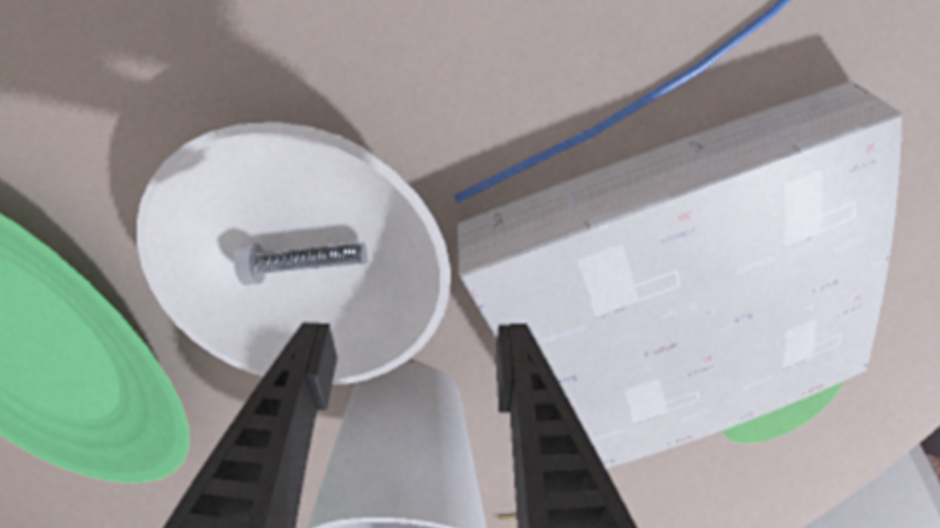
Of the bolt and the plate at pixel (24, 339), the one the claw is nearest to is the bolt.
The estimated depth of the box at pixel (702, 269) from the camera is 16.0 cm.
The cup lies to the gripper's left.
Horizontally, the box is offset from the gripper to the right.
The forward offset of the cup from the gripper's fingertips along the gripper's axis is 0.9 cm.
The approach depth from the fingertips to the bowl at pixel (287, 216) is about 7.0 cm.
